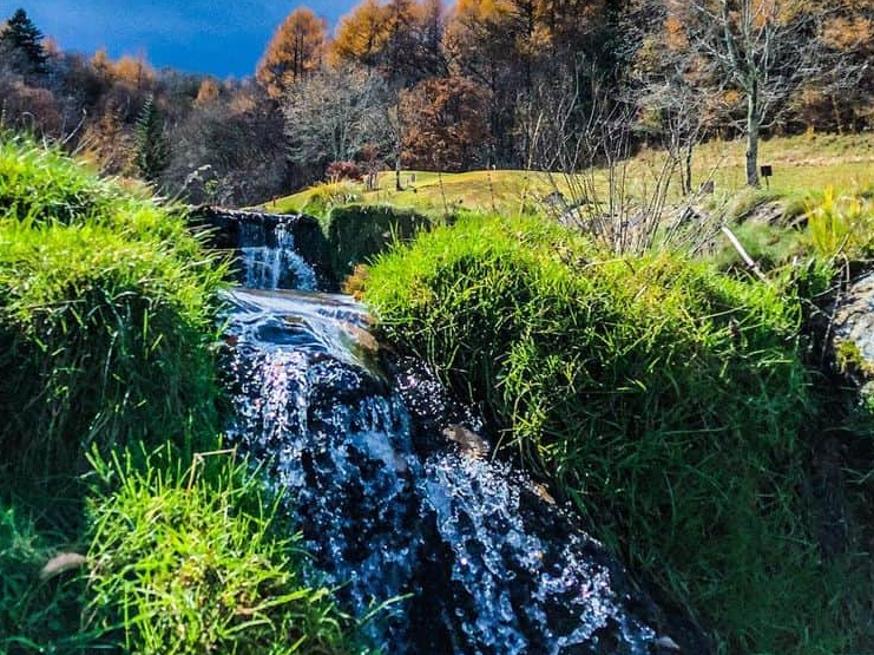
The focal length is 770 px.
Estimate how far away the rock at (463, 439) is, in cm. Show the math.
Edges: (444, 427), (489, 454)
Physical size ~ 24.6 cm
Size in pixels = sqrt((489 - 444)**2 + (454 - 427)**2) = 52 px
Depth = focal length * physical size / size in pixels = 770 * 24.6 / 52 = 364.3 cm
